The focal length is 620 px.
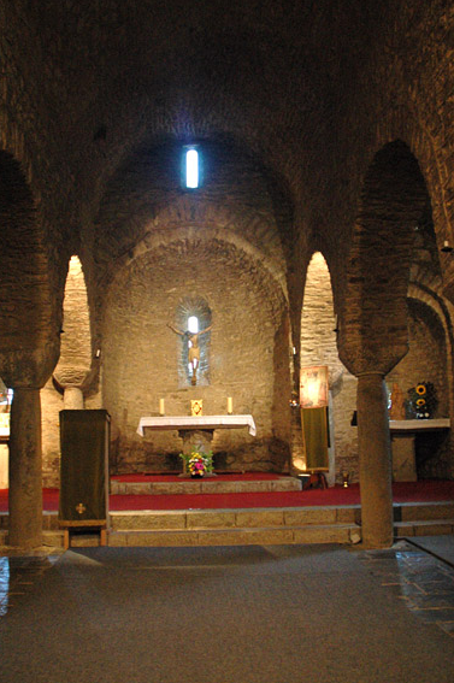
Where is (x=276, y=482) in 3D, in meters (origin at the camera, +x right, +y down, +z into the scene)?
(0.95, 2.73, 11.92)

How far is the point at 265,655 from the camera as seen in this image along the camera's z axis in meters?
4.36

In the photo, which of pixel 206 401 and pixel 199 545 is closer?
pixel 199 545

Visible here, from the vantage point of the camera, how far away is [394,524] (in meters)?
8.46

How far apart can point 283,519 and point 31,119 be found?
616 cm

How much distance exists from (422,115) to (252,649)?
14.7 ft

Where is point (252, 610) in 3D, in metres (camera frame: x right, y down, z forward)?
(0.22, 2.34, 5.37)

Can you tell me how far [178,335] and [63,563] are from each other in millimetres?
9190

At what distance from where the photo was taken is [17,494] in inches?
311

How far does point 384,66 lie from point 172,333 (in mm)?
10453

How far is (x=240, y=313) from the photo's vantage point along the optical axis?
51.2ft

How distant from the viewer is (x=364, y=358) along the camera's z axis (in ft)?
26.5

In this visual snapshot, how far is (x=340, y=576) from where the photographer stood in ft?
21.2

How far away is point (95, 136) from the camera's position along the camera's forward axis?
10309 mm

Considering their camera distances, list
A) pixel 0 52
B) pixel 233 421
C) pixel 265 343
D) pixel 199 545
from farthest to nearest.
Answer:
pixel 265 343 > pixel 233 421 > pixel 199 545 > pixel 0 52

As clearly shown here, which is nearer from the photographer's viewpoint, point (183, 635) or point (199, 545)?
point (183, 635)

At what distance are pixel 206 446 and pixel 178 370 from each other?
11.7ft

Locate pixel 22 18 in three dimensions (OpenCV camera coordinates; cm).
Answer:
(-212, -335, 636)

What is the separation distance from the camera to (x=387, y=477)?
7.95 m

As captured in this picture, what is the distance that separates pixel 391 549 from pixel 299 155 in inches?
258

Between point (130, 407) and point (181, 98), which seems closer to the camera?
point (181, 98)

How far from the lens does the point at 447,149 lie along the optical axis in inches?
187

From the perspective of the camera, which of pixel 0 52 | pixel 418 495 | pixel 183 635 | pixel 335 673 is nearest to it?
pixel 335 673
